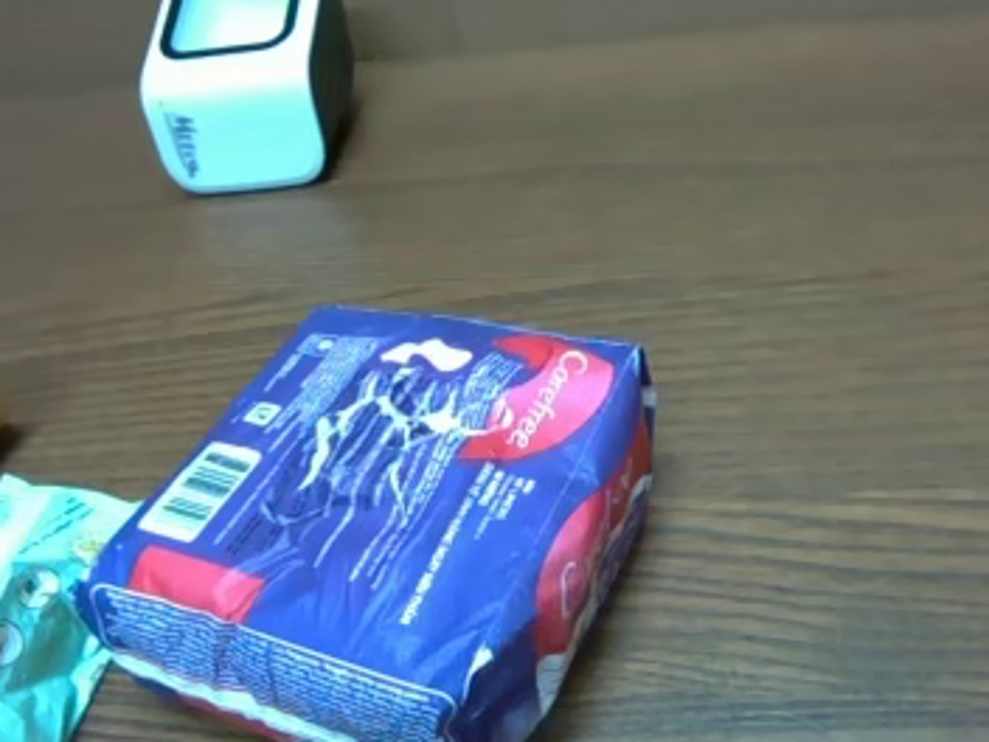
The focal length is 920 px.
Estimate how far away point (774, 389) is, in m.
0.325
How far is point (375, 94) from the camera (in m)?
0.550
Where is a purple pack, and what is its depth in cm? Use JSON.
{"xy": [386, 543], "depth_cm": 22.2}
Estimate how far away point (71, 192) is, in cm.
51.3
